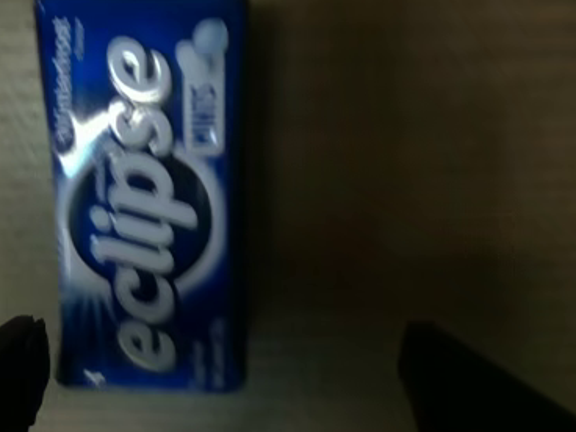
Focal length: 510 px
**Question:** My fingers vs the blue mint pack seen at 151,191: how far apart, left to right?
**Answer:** It's 1.4 cm to the left.

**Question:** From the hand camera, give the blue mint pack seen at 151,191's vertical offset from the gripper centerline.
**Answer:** Around 2.7 cm up, I think.

